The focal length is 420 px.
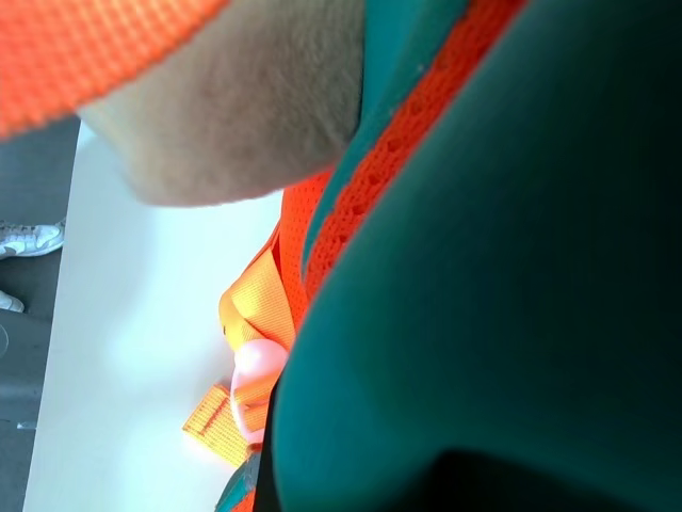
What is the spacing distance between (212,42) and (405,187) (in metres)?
0.047

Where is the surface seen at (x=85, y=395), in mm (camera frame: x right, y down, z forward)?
(-142, 80, 237)

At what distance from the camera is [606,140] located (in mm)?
56

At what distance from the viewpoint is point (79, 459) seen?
22.2cm

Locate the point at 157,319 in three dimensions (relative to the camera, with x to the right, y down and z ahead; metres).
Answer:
(-0.111, 0.040, 0.260)

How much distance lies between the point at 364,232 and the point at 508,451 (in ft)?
0.131

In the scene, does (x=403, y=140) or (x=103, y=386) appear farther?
(x=103, y=386)

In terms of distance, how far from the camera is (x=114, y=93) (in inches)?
3.27

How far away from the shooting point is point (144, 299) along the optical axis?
0.266 m

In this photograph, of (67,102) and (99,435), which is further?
(99,435)

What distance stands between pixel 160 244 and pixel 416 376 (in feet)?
0.853

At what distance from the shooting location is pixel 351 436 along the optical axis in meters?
0.067

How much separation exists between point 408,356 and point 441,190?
0.083ft

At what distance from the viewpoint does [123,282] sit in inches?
10.69

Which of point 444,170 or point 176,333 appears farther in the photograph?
point 176,333

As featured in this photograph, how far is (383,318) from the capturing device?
6.4 cm

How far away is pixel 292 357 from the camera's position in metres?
0.076

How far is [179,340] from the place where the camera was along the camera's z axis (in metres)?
0.253

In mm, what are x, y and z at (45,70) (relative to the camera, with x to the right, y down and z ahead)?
(-45, -28, 64)

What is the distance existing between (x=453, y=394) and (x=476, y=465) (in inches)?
0.43
